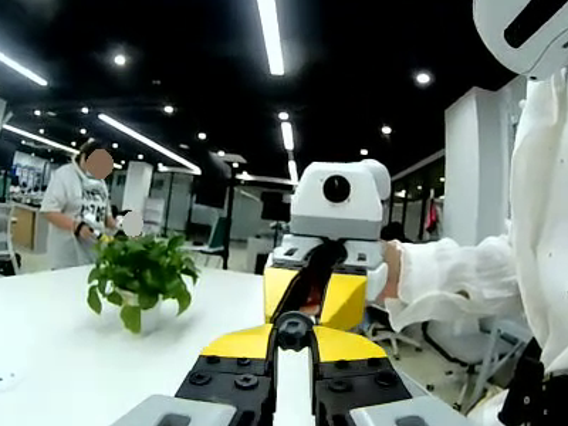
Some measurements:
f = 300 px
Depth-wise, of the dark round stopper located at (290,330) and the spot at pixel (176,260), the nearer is the dark round stopper located at (290,330).
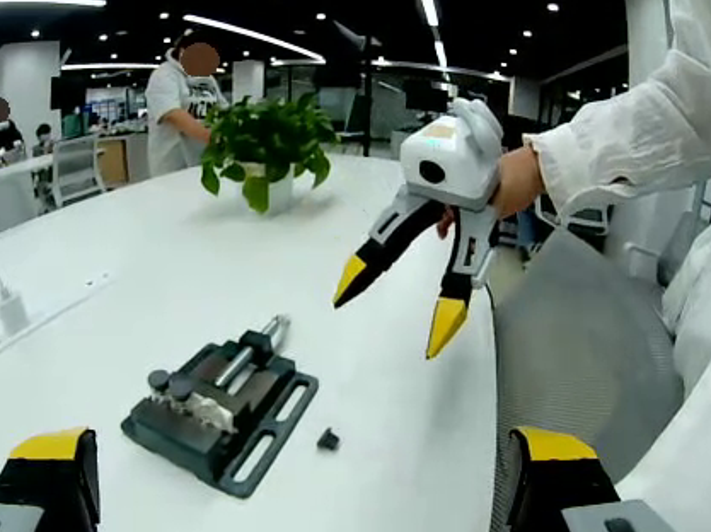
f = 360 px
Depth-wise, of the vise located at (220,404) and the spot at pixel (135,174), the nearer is the vise located at (220,404).
